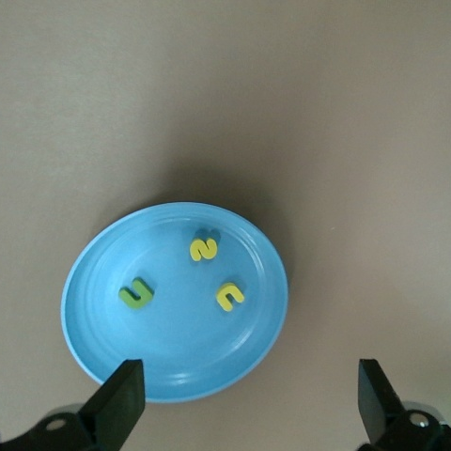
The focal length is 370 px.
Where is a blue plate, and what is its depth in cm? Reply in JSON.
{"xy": [195, 347], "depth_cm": 36.0}
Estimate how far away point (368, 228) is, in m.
0.396
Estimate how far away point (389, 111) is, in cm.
36.7
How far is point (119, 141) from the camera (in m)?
0.298
